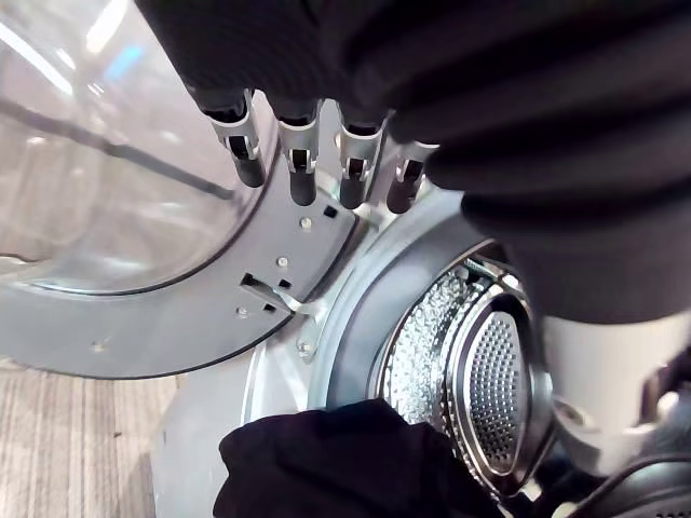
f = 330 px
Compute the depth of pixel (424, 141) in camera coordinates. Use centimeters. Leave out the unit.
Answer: 6.6
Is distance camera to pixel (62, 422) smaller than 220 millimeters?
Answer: nope
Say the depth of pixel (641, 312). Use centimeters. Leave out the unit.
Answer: 5.2
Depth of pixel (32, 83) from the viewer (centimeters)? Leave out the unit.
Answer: 17.2
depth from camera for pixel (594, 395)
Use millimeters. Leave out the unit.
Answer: 65
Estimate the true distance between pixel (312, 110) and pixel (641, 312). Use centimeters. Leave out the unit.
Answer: 11.2
